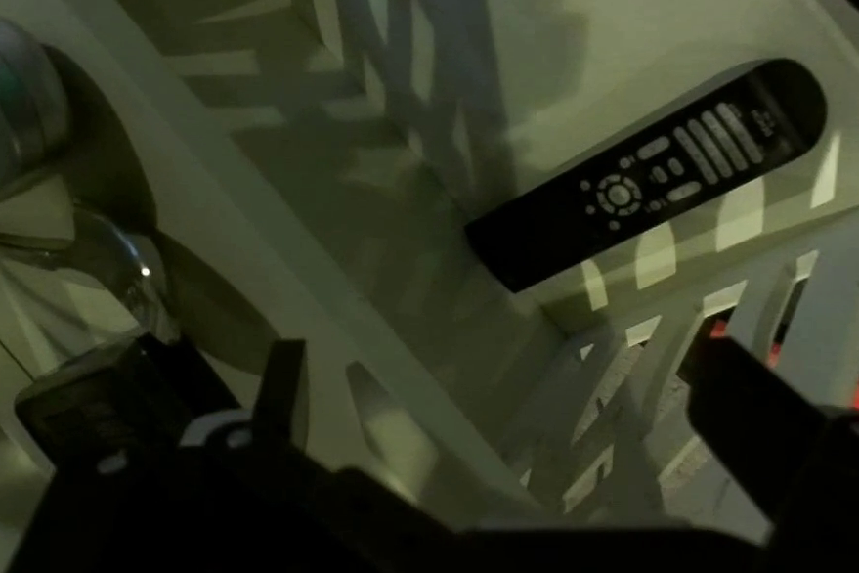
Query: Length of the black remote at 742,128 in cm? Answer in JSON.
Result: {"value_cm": 23.3}
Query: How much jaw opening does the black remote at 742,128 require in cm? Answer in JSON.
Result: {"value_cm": 5.4}
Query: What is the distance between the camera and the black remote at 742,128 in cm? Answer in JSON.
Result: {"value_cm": 36.4}
